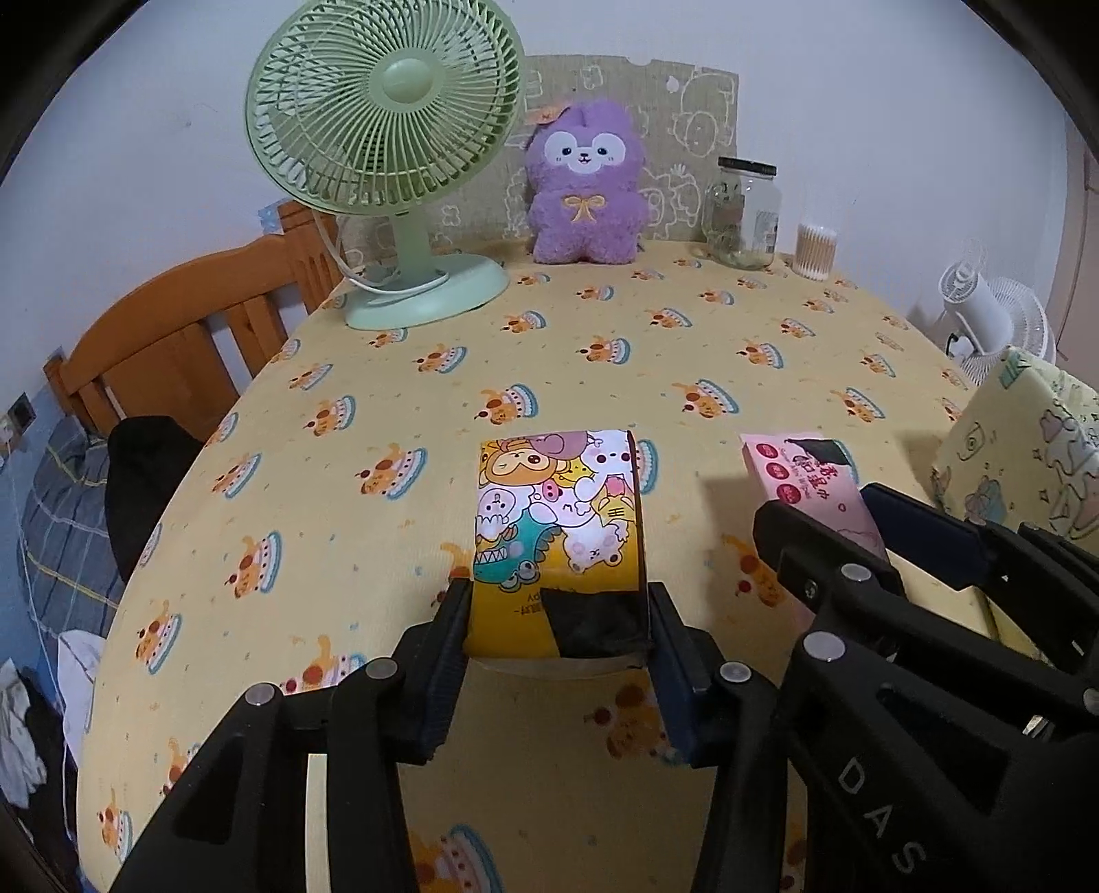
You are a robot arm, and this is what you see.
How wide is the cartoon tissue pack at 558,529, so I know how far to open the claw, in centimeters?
4.6 cm
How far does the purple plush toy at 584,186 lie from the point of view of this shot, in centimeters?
37.6 cm
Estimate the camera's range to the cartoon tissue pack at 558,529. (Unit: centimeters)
11.5 cm
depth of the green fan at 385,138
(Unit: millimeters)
198 mm
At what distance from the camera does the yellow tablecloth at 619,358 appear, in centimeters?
27.6 cm
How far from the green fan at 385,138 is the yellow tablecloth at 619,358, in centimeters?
23.0 cm
